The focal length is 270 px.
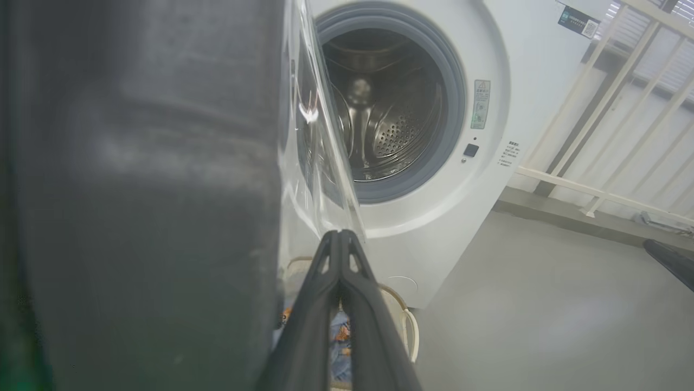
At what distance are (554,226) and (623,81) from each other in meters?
0.71

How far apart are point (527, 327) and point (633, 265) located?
0.90 meters

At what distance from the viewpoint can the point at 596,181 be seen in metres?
1.31

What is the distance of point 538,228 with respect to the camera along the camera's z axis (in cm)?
128.6

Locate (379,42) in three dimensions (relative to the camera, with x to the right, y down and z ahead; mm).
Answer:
(50, -219, 396)

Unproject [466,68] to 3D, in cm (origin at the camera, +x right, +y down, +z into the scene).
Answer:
(18.7, -18.6, 40.8)

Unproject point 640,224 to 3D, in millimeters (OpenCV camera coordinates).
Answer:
(1613, 189, 1378)

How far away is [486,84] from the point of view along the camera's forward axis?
1.380 ft

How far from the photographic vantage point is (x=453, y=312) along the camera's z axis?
0.74m

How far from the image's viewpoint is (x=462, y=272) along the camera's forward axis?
35.26 inches

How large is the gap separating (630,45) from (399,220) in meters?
1.28

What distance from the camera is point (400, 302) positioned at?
549 mm

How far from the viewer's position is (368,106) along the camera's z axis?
0.47 metres

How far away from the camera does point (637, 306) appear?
0.93 m

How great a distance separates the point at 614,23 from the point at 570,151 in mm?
555

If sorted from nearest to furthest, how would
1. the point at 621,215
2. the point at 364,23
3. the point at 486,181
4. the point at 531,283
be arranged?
the point at 364,23 → the point at 486,181 → the point at 531,283 → the point at 621,215

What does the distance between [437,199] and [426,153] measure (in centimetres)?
10.1

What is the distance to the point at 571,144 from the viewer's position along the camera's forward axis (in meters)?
1.25

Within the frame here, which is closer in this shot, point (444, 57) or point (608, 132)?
point (444, 57)

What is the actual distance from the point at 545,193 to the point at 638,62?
2.326 feet

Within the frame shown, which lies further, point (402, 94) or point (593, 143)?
point (593, 143)

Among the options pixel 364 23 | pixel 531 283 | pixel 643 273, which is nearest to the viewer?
pixel 364 23

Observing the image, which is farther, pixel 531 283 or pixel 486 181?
pixel 531 283
